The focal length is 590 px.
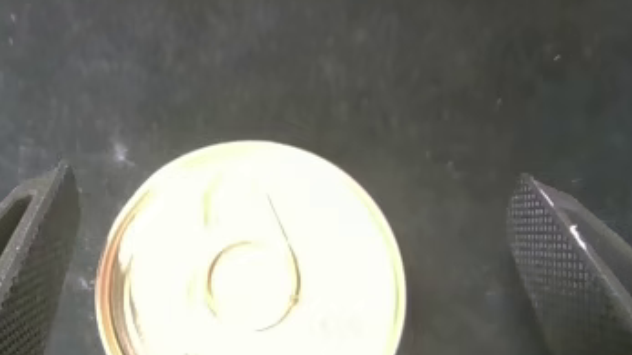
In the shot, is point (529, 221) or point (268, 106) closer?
point (529, 221)

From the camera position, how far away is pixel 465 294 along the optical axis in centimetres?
16.6

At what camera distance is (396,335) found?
0.419 ft

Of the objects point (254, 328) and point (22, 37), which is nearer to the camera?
point (254, 328)

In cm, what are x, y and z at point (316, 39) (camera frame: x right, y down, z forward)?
(-0.1, -3.7, 16.4)

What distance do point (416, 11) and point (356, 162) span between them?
4.4 centimetres

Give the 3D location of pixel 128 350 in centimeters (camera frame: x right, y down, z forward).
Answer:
(-4.1, 3.8, 12.3)

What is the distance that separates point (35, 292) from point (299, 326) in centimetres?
5.4

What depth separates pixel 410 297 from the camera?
16.4 cm

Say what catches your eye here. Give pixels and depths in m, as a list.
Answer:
- small round pull-tab tin (252, 292): 0.126 m

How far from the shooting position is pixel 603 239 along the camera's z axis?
0.357 ft

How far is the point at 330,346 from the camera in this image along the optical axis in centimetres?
12.6

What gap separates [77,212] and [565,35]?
0.443 feet

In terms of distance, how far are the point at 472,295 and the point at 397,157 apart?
1.70 inches

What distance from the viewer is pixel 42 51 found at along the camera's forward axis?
15.8cm

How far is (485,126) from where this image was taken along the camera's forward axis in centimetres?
16.8

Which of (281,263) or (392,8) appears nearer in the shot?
(281,263)

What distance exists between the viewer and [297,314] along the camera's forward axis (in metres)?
0.126
